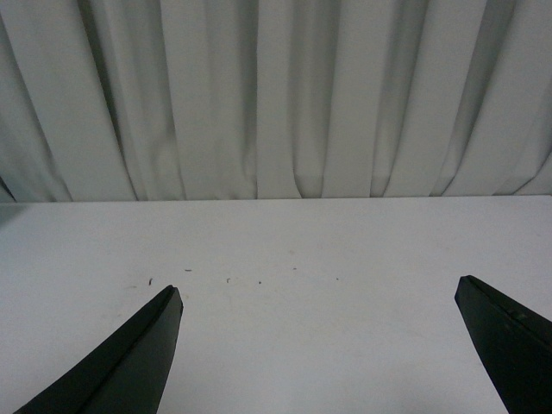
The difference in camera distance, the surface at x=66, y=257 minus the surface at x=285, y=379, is 0.198m.
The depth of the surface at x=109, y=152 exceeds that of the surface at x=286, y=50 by 0.100m.
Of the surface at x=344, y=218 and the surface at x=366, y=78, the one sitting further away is the surface at x=344, y=218.
